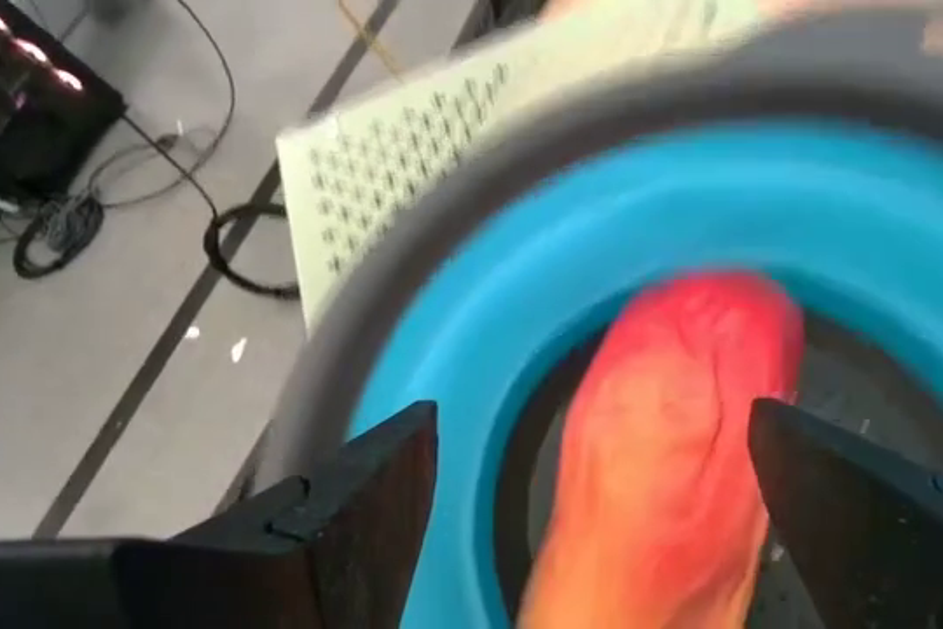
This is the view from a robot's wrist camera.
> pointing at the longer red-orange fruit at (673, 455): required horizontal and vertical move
Right 2.0 cm and down 1.6 cm
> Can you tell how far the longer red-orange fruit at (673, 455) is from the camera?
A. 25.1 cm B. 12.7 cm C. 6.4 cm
B
